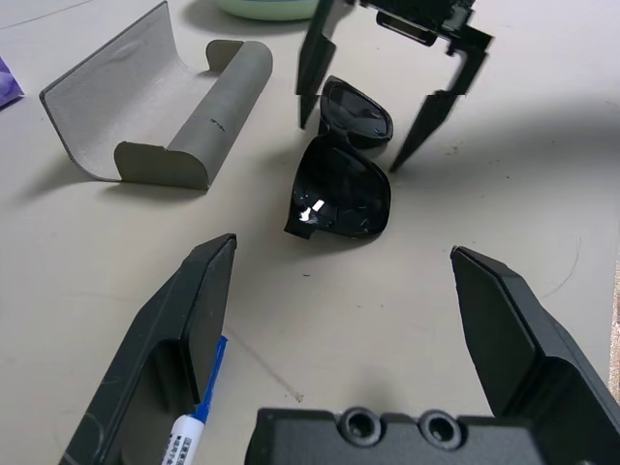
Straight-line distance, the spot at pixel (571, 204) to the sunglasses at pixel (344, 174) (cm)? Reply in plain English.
distance from the spot at pixel (571, 204) to the sunglasses at pixel (344, 174) is roughly 12.7 cm
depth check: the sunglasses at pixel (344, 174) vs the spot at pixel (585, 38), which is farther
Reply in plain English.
From the camera's viewpoint, the farther of the sunglasses at pixel (344, 174) and the spot at pixel (585, 38) is the spot at pixel (585, 38).
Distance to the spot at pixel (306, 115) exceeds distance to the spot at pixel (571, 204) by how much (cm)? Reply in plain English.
The difference in camera distance, the spot at pixel (306, 115) minus the spot at pixel (571, 204), is 3.6 cm.
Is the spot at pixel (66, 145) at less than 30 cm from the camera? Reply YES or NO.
YES.
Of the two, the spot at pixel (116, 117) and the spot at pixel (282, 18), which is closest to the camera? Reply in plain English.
Comparing the spot at pixel (116, 117) and the spot at pixel (282, 18), the smaller distance from the camera belongs to the spot at pixel (116, 117).
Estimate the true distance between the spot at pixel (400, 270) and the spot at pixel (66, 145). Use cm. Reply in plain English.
The vector from the spot at pixel (400, 270) to the spot at pixel (66, 145) has a length of 19.7 cm.
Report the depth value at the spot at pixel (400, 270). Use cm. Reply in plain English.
Relative to the camera, the spot at pixel (400, 270) sits at a depth of 18.2 cm.
